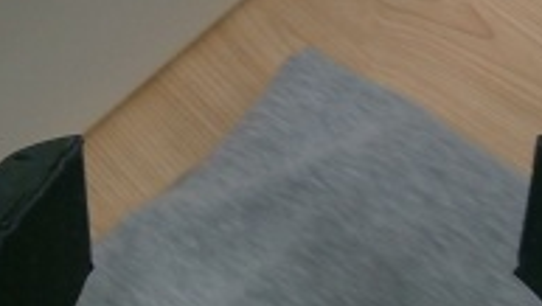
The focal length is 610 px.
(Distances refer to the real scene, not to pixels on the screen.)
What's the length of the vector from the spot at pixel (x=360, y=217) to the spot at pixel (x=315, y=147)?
The distance is about 2.7 cm.
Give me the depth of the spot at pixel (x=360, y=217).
Maybe 16.2 cm.
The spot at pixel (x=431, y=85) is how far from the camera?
Roughly 22.1 cm.
